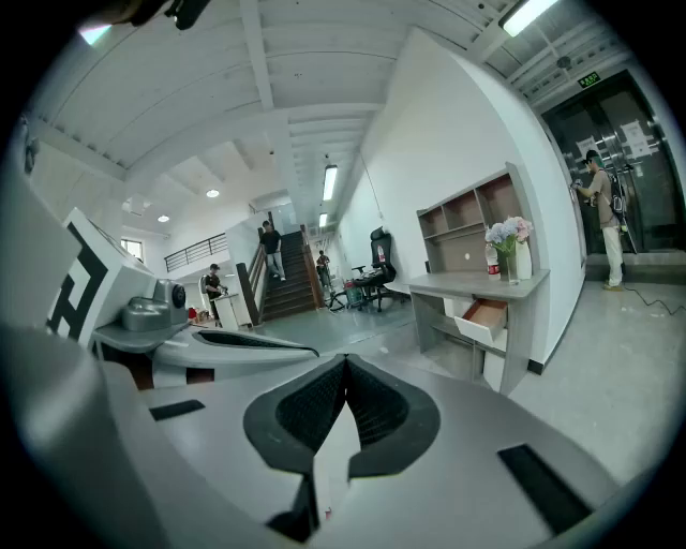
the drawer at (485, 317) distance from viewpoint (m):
0.6
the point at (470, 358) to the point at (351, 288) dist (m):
1.9
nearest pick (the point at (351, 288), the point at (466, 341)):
point at (466, 341)
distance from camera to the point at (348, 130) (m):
1.9
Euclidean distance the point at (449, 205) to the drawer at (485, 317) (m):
0.9
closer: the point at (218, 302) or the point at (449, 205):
point at (449, 205)
